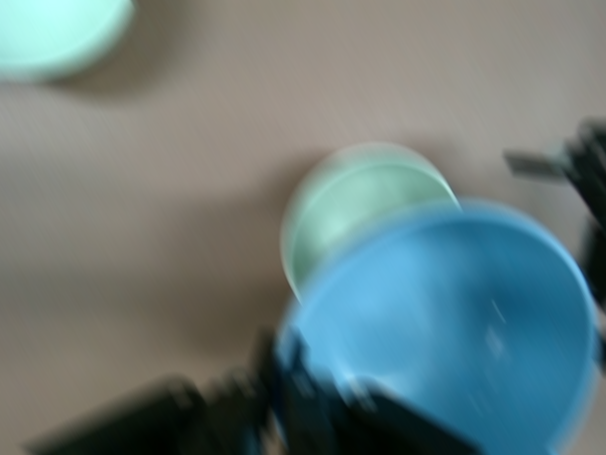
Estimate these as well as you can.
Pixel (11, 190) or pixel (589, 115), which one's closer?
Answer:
Should be pixel (11, 190).
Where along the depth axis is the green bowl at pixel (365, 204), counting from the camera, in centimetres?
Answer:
The green bowl at pixel (365, 204) sits about 30 cm away.
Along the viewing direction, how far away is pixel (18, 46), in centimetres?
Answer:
Close to 22 cm.
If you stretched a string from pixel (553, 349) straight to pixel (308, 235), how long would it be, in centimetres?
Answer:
Approximately 17 cm.
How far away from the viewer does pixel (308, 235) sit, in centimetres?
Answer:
Close to 29 cm.
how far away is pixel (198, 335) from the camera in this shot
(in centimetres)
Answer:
Roughly 30 cm from the viewpoint.
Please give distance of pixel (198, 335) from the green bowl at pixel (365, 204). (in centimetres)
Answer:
That's roughly 17 cm.
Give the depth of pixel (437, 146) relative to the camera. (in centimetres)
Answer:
Its depth is about 31 cm.
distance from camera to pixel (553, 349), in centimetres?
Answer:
I'd estimate 16 cm.
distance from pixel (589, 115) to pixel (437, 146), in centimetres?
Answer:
Around 16 cm, point to point.
